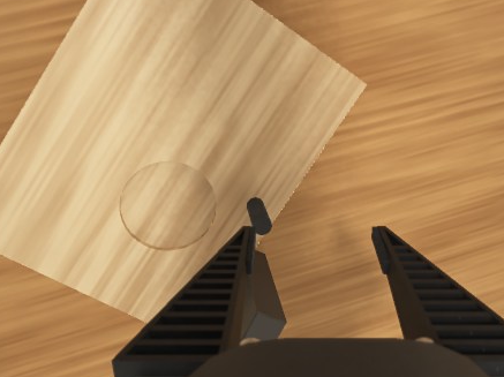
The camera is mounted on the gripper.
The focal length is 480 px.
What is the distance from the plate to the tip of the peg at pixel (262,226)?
2.9 cm

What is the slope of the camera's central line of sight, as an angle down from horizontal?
71 degrees

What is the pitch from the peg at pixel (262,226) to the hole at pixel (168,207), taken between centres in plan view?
4.5 cm

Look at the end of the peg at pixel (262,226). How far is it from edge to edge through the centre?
0.9 cm

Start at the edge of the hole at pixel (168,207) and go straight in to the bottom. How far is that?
0.4 cm

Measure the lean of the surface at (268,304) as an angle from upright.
0 degrees

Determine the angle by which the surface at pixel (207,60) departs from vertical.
90 degrees

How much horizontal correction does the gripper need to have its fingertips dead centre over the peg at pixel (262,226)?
2.2 cm

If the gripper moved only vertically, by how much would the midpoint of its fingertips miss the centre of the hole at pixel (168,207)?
5.9 cm

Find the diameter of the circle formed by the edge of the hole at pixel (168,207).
4.9 cm

